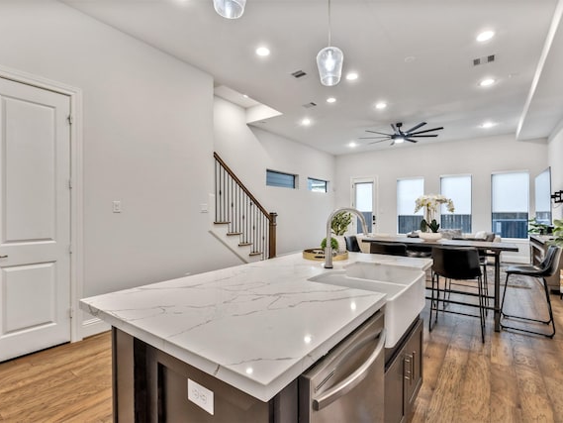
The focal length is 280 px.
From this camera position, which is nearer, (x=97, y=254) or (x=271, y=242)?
(x=97, y=254)

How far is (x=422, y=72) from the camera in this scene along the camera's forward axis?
12.7ft

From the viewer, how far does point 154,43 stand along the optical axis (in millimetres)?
3261

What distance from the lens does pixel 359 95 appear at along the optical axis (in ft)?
15.2

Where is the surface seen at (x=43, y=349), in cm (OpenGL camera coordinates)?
(-209, -121, -254)

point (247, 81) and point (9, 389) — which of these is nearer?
point (9, 389)

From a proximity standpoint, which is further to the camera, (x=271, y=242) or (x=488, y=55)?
(x=271, y=242)

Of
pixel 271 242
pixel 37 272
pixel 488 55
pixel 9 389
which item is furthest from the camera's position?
pixel 271 242

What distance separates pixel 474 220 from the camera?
717 centimetres

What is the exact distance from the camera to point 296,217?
24.0ft

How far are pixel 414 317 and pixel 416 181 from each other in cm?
736

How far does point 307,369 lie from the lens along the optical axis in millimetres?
715

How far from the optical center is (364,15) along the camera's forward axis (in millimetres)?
2765

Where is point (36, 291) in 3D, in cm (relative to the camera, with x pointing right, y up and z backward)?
(-212, -69, -250)

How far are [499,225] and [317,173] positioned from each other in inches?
188

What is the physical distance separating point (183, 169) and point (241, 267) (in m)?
2.29

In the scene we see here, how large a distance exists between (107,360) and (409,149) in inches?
320

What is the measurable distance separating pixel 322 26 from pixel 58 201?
121 inches

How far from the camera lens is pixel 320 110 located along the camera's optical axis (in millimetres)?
5309

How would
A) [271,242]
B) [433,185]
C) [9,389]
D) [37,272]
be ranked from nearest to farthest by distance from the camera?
1. [9,389]
2. [37,272]
3. [271,242]
4. [433,185]

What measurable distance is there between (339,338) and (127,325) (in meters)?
0.67

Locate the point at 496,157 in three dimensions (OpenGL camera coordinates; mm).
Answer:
(5290, 1338, -6921)

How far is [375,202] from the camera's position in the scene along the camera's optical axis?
8.58 metres
